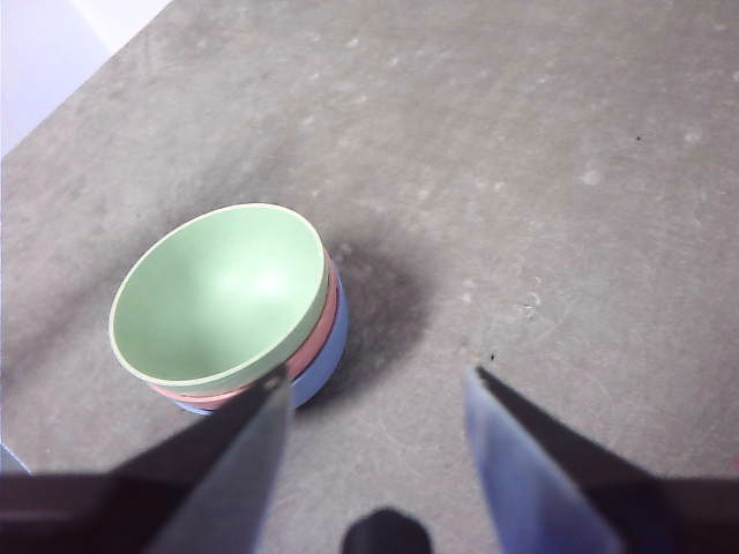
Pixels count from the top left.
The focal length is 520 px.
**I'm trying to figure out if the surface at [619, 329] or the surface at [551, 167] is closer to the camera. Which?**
surface at [619, 329]

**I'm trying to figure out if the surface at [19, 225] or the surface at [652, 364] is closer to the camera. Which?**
surface at [652, 364]

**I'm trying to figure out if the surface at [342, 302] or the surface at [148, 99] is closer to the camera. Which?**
surface at [342, 302]

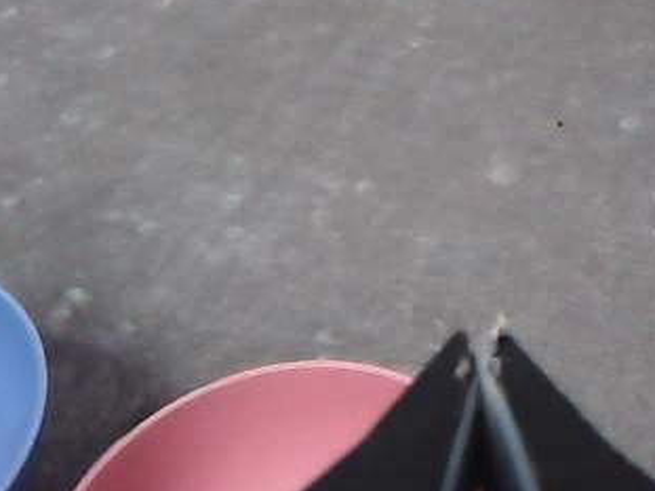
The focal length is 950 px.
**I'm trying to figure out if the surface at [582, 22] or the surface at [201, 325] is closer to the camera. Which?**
surface at [201, 325]

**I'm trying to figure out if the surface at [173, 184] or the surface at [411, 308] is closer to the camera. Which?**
surface at [411, 308]

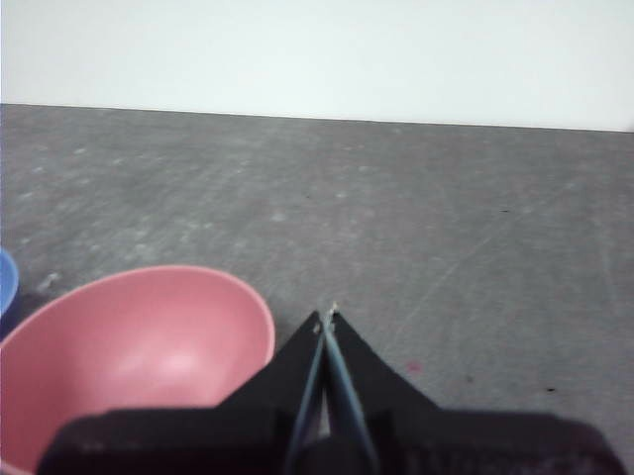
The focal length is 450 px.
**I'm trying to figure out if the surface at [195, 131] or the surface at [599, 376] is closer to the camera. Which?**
surface at [599, 376]

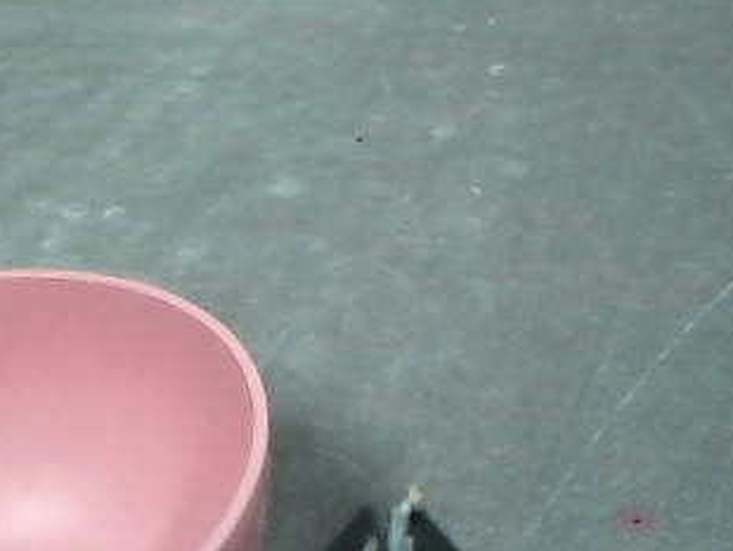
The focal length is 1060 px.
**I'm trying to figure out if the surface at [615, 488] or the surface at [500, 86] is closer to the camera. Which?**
surface at [615, 488]

